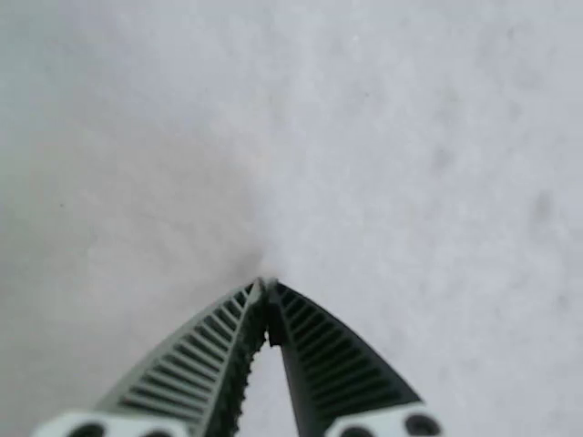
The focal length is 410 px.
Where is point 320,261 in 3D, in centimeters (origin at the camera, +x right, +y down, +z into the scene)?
(0.9, 1.4, 13.0)

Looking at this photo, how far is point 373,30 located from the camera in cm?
11.2

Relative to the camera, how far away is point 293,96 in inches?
4.65

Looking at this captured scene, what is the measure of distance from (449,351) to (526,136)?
70mm

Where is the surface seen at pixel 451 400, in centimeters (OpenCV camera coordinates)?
(5.3, 6.1, 13.8)

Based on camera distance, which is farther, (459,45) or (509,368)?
(509,368)

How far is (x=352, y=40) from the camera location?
0.372 ft

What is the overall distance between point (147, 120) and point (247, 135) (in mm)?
30

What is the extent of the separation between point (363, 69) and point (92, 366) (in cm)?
13.3

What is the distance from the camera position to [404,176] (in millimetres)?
121

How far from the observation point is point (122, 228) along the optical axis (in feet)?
0.432

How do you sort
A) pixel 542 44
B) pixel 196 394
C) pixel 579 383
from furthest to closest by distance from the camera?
pixel 579 383, pixel 542 44, pixel 196 394

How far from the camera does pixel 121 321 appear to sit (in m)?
0.140

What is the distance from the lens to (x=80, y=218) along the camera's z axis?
0.132 m

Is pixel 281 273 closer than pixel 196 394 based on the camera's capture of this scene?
No

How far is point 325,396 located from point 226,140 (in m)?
0.075

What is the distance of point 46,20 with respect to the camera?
11.8 cm

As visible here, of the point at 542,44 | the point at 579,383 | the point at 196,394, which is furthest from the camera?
the point at 579,383

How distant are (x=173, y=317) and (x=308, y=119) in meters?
0.078

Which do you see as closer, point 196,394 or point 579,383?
point 196,394

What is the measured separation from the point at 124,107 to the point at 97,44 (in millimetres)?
19

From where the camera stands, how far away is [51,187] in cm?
13.0

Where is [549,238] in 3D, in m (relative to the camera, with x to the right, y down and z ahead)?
(0.077, 0.006, 0.123)
